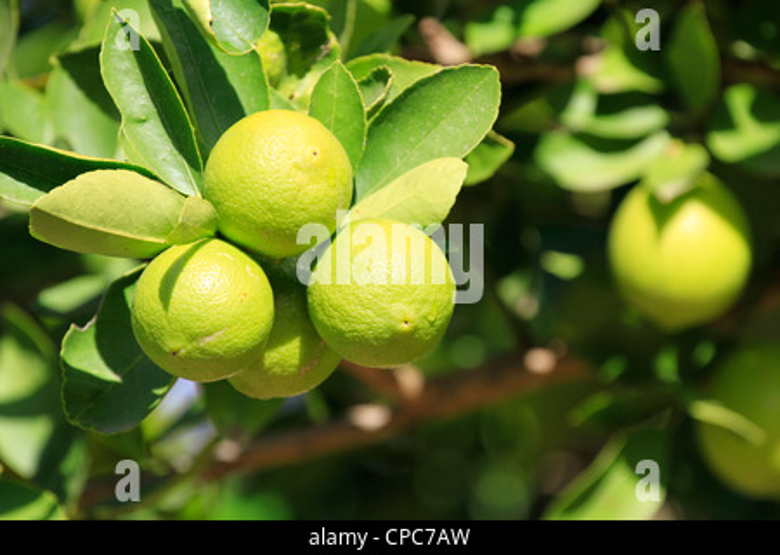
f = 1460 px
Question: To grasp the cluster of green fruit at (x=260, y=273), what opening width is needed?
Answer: 3.6 in

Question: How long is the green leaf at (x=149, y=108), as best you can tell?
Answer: 2.4 in

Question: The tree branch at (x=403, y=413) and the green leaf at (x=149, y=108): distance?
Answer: 11.0 in

